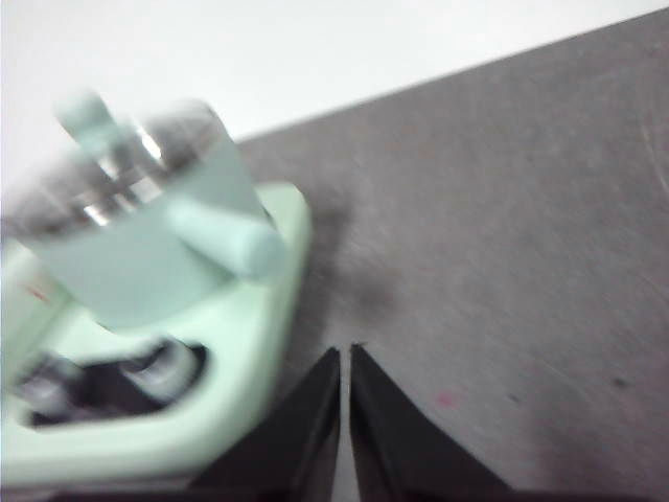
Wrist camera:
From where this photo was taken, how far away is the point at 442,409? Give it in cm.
26.3
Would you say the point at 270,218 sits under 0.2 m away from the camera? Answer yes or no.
no
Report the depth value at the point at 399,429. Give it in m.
0.080
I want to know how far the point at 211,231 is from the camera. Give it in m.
0.259
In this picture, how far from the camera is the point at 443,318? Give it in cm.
31.5
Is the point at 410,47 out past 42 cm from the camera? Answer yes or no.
yes
